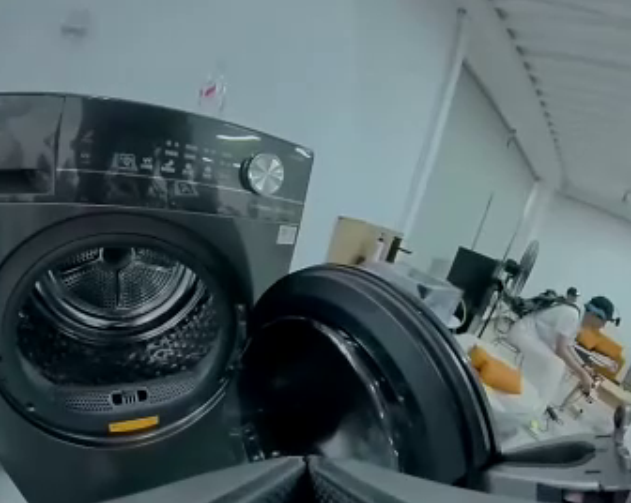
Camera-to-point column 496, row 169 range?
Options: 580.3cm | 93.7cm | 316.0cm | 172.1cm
316.0cm
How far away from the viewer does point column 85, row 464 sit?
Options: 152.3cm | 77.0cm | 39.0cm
39.0cm
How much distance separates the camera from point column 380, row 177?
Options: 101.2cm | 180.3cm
180.3cm
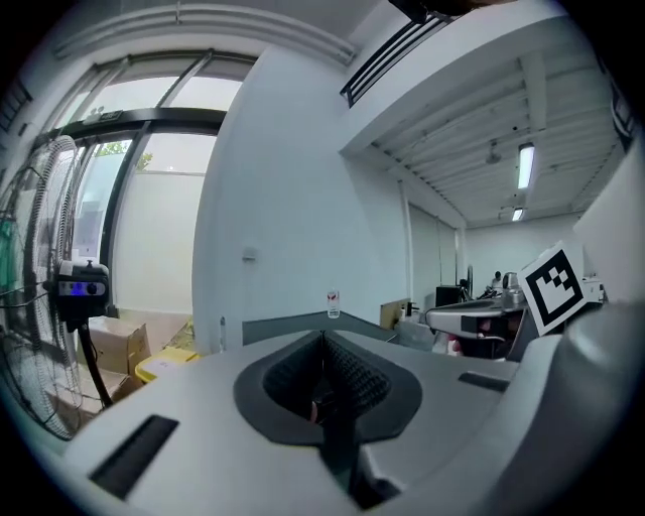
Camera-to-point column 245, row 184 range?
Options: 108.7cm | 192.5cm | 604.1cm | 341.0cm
108.7cm
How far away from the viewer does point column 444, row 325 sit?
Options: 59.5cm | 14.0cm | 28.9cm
14.0cm
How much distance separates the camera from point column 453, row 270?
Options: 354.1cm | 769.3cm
354.1cm
